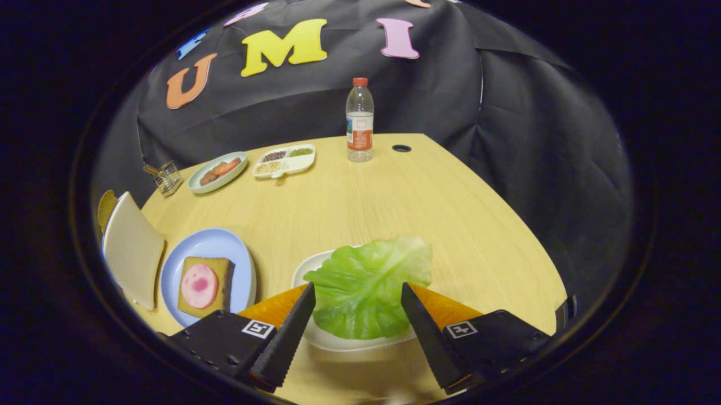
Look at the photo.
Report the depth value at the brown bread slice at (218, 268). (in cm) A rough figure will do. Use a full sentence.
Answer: The brown bread slice at (218, 268) appears at a camera distance of 17 cm.
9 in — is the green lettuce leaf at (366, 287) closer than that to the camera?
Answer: Yes.
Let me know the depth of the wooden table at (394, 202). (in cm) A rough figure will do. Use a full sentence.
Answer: The depth of the wooden table at (394, 202) is 32 cm.
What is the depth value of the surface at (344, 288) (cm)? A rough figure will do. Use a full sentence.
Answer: The surface at (344, 288) sits 15 cm from the camera.
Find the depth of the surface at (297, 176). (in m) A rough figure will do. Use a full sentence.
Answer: The surface at (297, 176) appears at a camera distance of 0.40 m.
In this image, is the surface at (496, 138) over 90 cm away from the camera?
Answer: No.
